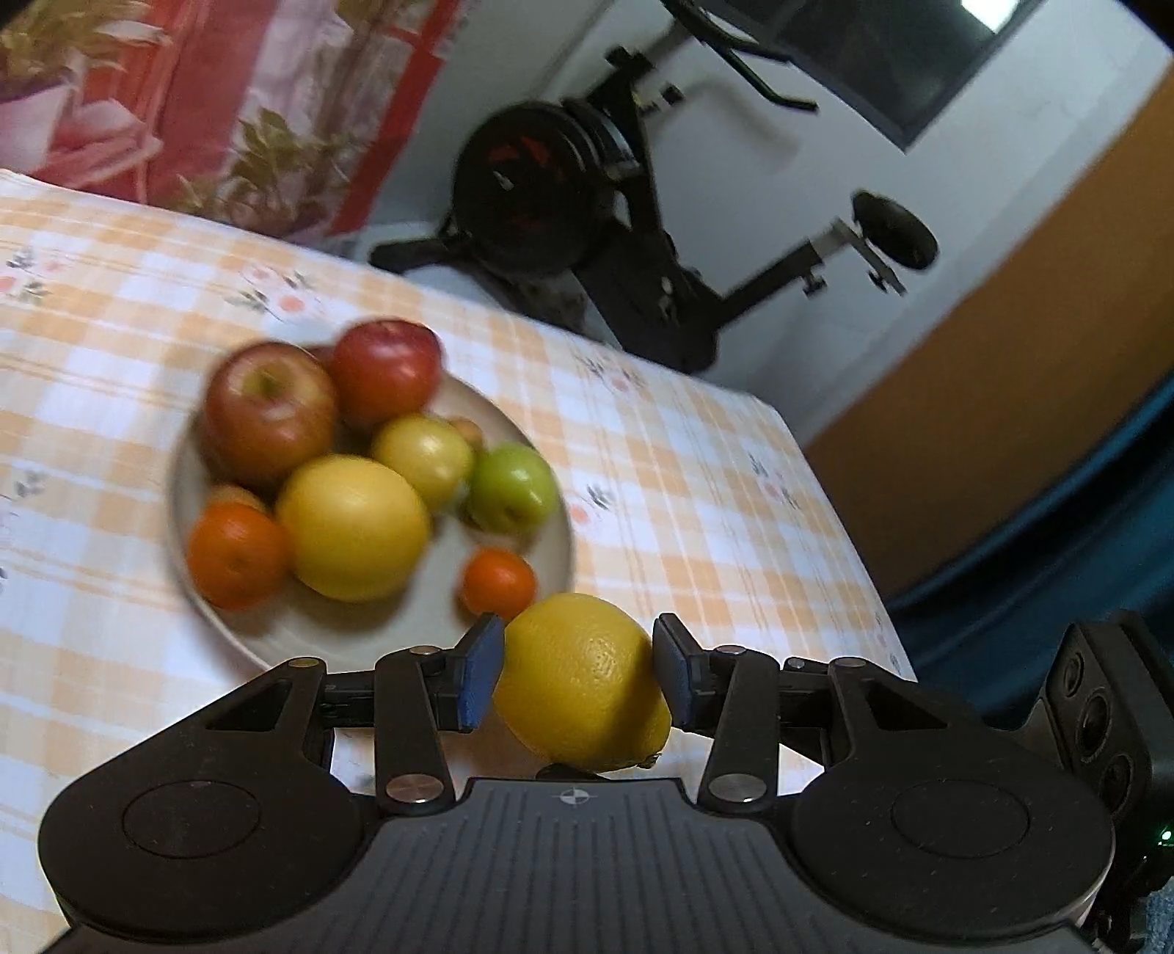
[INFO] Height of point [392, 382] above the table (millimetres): 53
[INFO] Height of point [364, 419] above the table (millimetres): 36
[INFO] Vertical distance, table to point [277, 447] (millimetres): 48
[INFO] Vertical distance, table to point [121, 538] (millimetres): 0
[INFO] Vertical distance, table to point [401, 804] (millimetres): 147
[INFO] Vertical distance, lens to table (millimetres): 216
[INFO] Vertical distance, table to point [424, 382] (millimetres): 53
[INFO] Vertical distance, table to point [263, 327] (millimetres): 0
